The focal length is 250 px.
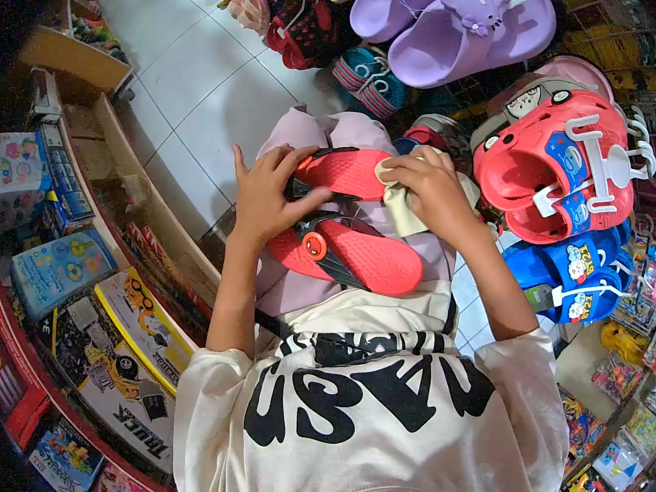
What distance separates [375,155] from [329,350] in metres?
0.262

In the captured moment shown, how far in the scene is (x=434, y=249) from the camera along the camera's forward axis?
362 millimetres

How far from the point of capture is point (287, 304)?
0.353 metres

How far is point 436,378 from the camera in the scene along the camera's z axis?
0.625 feet

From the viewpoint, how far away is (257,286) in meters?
0.371

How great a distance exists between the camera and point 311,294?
0.352m

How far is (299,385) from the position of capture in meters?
0.206

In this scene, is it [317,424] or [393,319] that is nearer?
[317,424]

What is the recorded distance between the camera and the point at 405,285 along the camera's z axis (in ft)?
0.996

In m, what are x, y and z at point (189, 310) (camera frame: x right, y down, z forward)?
(-0.355, 0.159, 0.560)

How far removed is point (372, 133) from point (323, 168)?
9.9cm

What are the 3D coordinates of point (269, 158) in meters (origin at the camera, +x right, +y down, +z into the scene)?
(-0.073, -0.107, 0.293)

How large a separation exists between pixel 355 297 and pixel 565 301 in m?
0.330

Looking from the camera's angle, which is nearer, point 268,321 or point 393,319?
point 393,319

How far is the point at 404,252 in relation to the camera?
316 millimetres

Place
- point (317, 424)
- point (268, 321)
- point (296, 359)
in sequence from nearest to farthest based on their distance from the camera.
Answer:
point (317, 424)
point (296, 359)
point (268, 321)

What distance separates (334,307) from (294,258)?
0.297 ft

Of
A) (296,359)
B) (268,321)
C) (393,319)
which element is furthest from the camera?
(268,321)

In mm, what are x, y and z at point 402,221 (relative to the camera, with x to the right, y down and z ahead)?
(94, -32, 309)

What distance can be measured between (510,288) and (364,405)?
0.749 feet

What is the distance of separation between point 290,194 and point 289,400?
223 mm

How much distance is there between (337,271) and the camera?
12.15 inches
